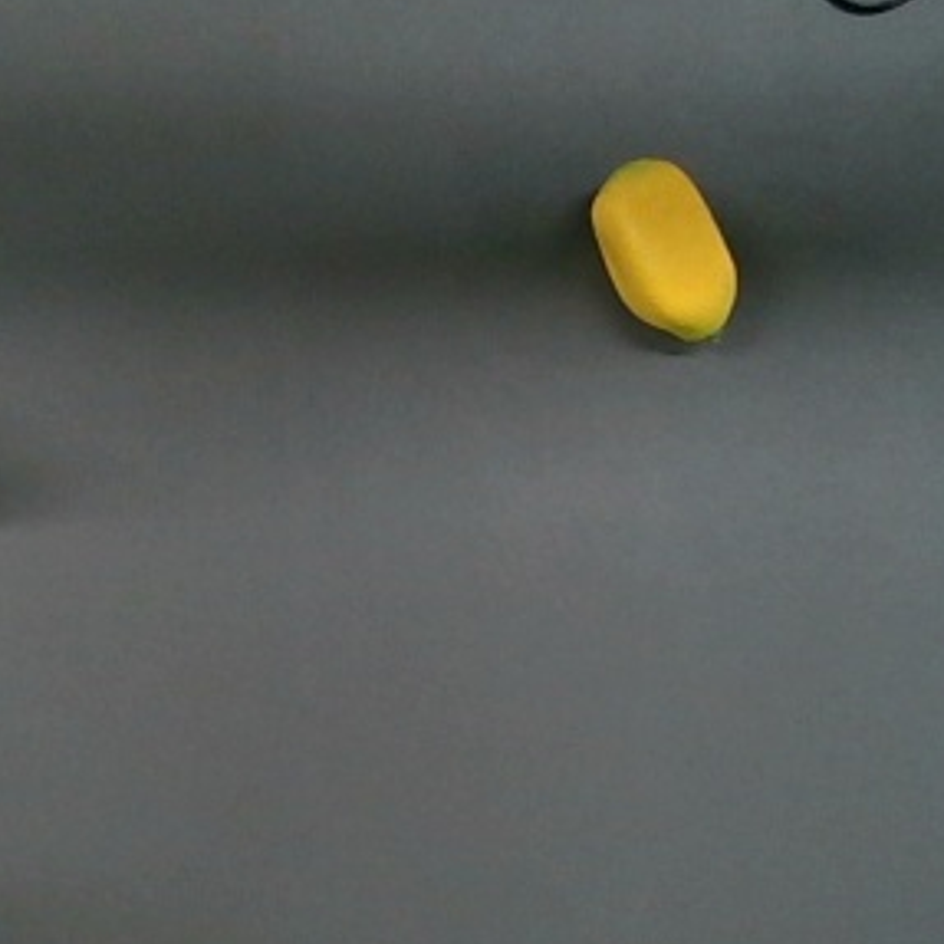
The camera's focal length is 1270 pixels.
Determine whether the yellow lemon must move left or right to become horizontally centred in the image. left
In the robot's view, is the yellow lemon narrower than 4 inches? Yes
